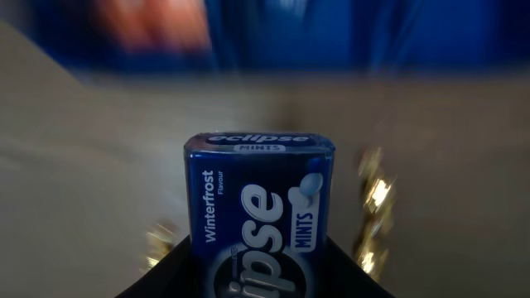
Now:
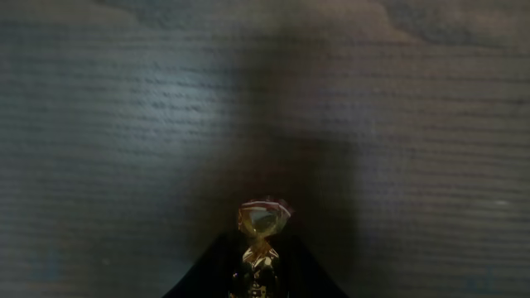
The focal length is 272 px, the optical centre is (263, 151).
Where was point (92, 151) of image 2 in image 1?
[88, 209]
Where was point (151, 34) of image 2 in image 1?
[113, 156]
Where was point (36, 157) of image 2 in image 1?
[63, 214]
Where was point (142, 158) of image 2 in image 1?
[111, 211]
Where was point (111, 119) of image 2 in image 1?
[97, 194]
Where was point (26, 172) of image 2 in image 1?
[58, 221]
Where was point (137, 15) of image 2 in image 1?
[107, 149]
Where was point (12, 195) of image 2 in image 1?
[52, 232]
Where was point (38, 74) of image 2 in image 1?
[65, 176]
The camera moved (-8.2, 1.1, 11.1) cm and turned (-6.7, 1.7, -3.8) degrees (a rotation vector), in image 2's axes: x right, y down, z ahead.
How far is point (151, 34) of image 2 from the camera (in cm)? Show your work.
Match in image 1: (113, 156)
Lens distortion: small
Corrected for the turn = (113, 156) rotated by (6.7, -1.7, 3.8) degrees = (102, 113)
Disparity in y = 113 - 34 = 79 px
Pixels from centre = 113 - 151 = -38 px
Depth = (focal length · move down - pixels from centre · move ahead) / disparity = (272 · 1.1 - (-38) · 11.1) / 79 = (299.2 - (-421.8)) / 79 = 721 / 79 = 9.1 cm
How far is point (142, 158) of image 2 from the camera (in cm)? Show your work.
Match in image 1: (111, 211)
Lens distortion: small
Corrected for the turn = (111, 211) rotated by (6.7, -1.7, 3.8) degrees = (100, 169)
Disparity in x = 100 - 142 = -42 px
Pixels from centre = 100 - 263 = -163 px
Depth = (focal length · move right - pixels from centre · move ahead) / disparity = (272 · (-8.2) - (-163) · 11.1) / (-42) = (-2230.4 - (-1809.3)) / (-42) = -421.1 / (-42) = 10.0 cm
